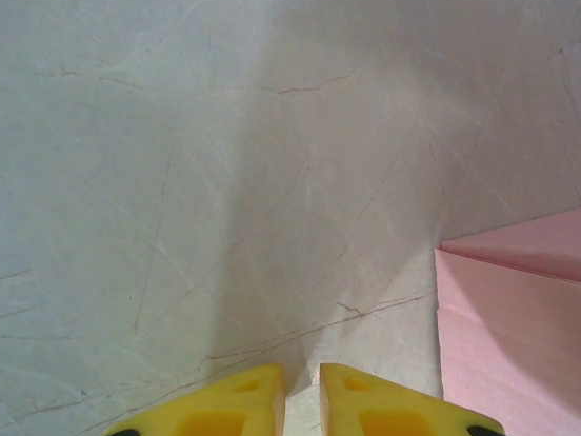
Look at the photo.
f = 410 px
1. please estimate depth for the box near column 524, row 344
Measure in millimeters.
83 mm
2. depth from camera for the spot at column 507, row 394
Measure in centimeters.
8.9 cm
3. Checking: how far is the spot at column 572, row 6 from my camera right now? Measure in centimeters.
11.4 cm
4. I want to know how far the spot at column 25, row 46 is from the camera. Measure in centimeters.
6.7 cm
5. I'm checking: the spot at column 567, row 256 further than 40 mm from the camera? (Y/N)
Y
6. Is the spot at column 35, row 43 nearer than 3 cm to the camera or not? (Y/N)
N
